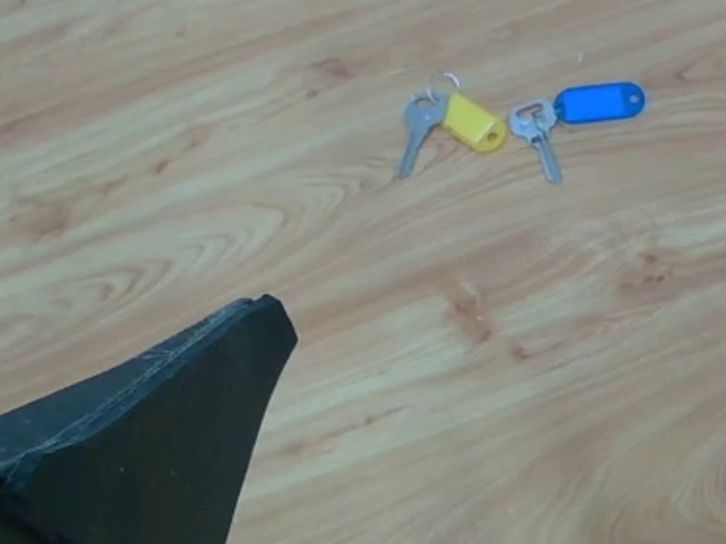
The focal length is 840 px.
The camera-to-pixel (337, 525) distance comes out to 15.3 inches.
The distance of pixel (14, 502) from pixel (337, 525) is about 12.7 inches.
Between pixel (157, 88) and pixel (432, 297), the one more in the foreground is pixel (432, 297).
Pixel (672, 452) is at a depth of 13.8 inches.
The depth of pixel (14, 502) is 3.1 inches.
